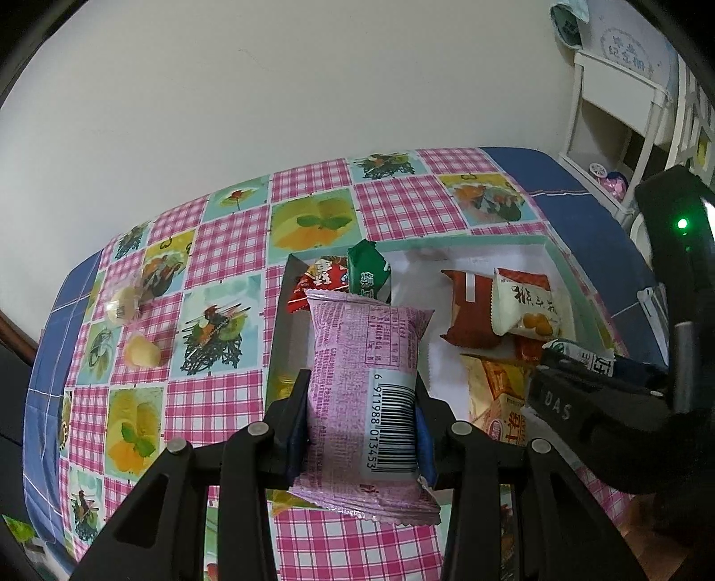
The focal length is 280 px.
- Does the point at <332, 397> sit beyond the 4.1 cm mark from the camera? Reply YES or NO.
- YES
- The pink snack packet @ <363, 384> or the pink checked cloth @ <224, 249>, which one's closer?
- The pink snack packet
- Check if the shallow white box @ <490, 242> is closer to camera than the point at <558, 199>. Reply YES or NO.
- YES
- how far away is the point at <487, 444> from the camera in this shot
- 6.5 cm
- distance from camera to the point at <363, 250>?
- 17.2 cm
